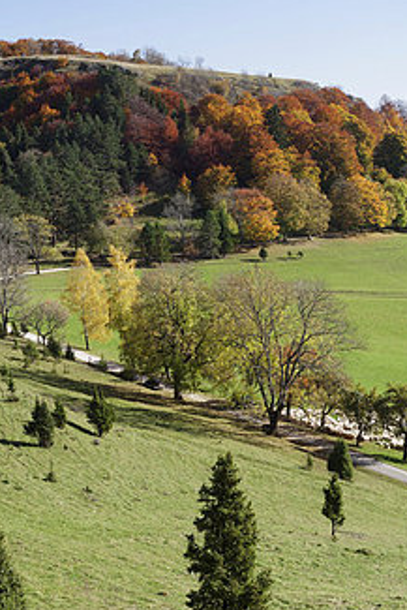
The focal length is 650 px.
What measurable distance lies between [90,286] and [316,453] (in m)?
33.2

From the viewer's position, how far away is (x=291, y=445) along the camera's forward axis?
172 feet

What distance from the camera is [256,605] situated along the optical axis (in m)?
17.0

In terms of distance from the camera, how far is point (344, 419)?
203 feet

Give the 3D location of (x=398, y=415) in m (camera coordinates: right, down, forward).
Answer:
(15.00, 8.51, 52.17)

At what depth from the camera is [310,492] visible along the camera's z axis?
139 ft

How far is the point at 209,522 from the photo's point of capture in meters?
17.9

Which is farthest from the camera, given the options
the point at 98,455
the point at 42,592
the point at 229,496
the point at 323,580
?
the point at 98,455

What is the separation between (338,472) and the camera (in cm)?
4411

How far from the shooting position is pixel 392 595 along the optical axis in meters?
28.1

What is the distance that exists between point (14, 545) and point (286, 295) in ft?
114

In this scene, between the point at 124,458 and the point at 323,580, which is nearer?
the point at 323,580

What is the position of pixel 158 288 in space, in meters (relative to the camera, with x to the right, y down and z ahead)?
(-4.24, -1.54, 60.34)

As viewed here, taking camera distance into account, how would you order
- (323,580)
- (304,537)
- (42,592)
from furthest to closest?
(304,537)
(323,580)
(42,592)

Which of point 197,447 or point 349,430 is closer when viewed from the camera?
point 197,447

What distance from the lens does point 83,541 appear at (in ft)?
95.7

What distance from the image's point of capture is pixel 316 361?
2196 inches

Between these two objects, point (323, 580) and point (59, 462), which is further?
point (59, 462)

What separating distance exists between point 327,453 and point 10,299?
41.3 m

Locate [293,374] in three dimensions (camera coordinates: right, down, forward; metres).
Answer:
(7.47, 5.80, 55.71)

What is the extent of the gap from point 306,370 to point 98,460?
22911mm

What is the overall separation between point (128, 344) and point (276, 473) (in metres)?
22.1

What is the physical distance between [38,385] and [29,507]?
67.6ft
